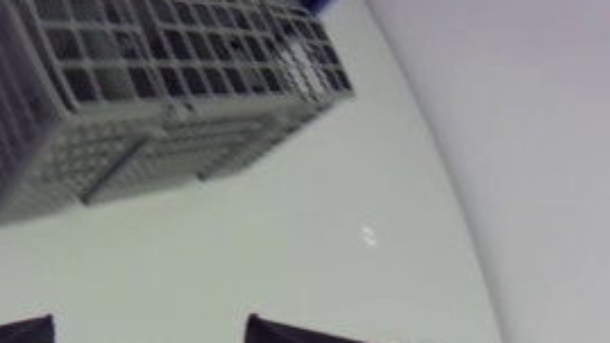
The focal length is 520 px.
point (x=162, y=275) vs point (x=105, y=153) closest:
point (x=105, y=153)
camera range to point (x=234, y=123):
26.7 cm
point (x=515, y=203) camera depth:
67.2 cm
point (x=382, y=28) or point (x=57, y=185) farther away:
point (x=382, y=28)
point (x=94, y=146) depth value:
21.1 cm
